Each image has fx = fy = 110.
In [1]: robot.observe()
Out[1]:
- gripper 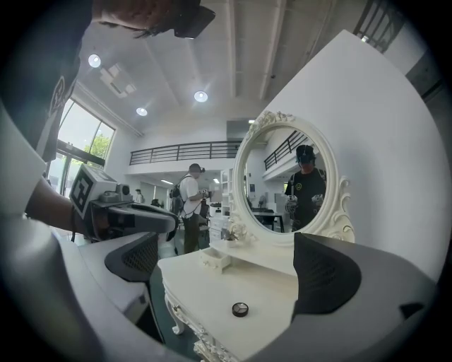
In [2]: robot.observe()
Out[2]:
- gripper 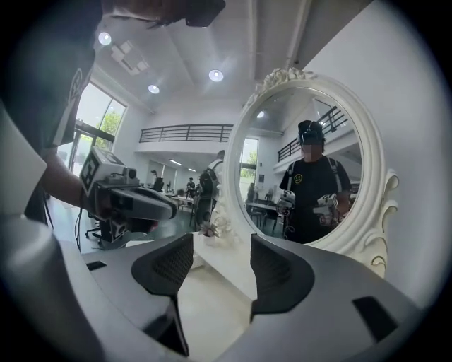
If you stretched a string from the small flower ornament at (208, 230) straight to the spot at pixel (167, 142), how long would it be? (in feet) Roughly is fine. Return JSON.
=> {"estimate_ft": 17}
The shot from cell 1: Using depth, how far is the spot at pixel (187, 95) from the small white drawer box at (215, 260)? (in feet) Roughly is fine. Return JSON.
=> {"estimate_ft": 18}
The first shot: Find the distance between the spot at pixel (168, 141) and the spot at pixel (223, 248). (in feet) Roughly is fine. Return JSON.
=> {"estimate_ft": 18}
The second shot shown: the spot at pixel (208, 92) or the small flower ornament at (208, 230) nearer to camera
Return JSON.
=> {"estimate": "small flower ornament at (208, 230)"}
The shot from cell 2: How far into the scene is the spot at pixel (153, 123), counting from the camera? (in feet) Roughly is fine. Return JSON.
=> {"estimate_ft": 15}
